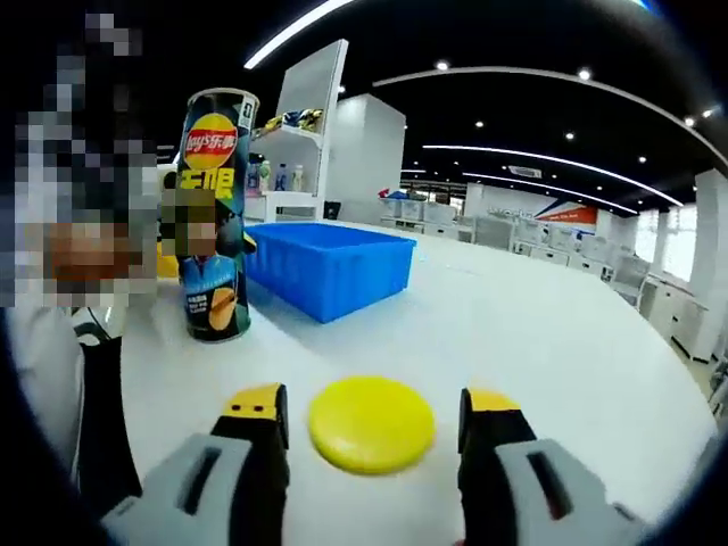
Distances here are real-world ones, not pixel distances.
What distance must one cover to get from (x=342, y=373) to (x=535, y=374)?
0.161 m

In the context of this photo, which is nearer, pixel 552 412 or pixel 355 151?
pixel 552 412

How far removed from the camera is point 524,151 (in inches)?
146.96

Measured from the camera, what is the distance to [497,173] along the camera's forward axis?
537.4 centimetres

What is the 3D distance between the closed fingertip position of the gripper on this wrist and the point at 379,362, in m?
0.052

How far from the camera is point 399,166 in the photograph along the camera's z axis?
368.4 cm

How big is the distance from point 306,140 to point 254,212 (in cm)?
51.0

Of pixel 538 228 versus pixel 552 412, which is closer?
pixel 552 412

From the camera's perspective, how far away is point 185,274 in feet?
0.459

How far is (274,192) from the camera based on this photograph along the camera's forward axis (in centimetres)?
111.1

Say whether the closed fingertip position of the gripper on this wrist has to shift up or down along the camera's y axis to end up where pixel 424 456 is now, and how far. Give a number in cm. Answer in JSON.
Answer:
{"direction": "down", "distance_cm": 3.9}

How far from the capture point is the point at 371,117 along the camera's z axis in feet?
9.283

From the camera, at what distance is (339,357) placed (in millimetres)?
178

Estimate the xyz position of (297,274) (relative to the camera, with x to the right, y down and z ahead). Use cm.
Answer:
(-8.1, 0.0, 23.8)

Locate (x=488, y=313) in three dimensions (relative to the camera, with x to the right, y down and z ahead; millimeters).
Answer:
(147, 51, 288)

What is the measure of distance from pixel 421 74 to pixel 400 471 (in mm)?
3411

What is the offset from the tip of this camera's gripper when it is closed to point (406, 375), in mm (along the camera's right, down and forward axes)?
(11, 19, 36)

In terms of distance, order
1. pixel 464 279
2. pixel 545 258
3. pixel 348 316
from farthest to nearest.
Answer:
pixel 545 258 → pixel 464 279 → pixel 348 316

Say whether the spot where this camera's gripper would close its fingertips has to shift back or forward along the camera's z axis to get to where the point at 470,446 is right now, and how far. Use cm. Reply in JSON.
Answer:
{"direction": "back", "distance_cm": 6.5}

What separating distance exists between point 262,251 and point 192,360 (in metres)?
0.172

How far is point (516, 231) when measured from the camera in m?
2.032

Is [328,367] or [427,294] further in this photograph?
[427,294]

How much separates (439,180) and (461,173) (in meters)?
0.617

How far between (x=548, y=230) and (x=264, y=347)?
8.021 feet

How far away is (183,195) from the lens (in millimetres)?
123

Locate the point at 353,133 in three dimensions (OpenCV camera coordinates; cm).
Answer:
(-30.9, -188.7, 281.7)

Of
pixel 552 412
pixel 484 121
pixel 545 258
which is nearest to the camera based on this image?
pixel 552 412
